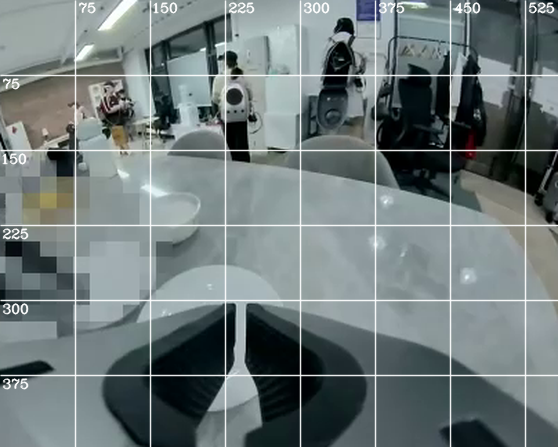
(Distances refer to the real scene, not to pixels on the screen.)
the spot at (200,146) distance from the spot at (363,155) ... 48.4 cm.
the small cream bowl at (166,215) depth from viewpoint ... 29.0 cm.
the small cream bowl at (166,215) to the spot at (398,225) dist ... 37.3 cm.
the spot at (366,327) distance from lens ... 20.0 cm.
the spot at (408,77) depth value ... 145.8 cm.
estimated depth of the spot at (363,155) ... 52.5 cm.
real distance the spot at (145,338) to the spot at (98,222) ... 39.5 cm.
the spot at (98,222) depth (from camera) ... 31.2 cm.
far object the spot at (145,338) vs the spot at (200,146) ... The spot at (200,146).
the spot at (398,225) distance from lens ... 32.9 cm.
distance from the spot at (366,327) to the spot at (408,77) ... 213.3 cm.
